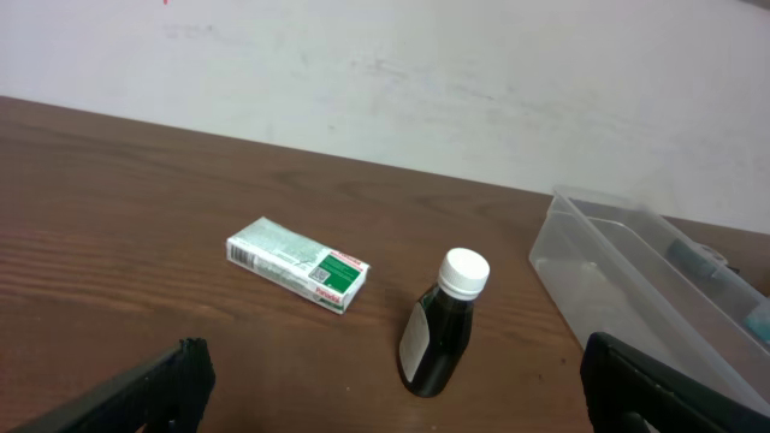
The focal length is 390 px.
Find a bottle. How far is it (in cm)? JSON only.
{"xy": [437, 332], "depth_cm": 26.1}
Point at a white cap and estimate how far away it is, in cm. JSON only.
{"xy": [463, 274], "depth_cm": 24.2}
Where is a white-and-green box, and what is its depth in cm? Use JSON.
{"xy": [319, 272], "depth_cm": 33.5}
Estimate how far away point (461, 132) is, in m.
0.612
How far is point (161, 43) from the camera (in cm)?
50.3
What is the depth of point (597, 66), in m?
0.575
